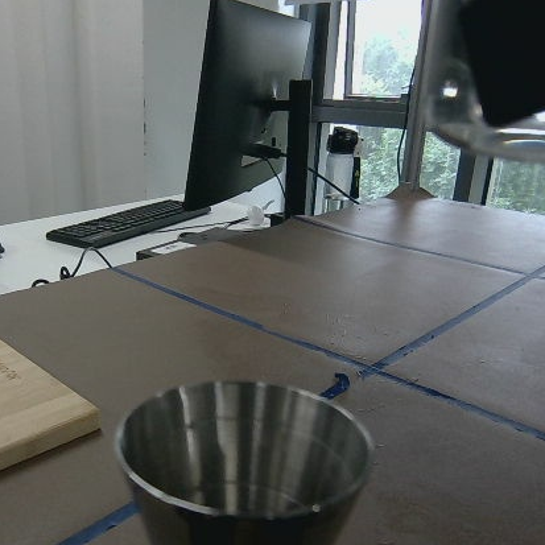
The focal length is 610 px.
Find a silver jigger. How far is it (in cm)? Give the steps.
Location: (214, 519)
Edges: (139, 506), (350, 506)
Size in pixels = 350 − 139 = 211 px
Physical size ≈ 6.2 cm
Distance = focal length × physical size / size in pixels = 610 × 6.2 / 211 = 17.9 cm
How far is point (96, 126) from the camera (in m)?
2.500
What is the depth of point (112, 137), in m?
2.461
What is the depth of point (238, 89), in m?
1.004
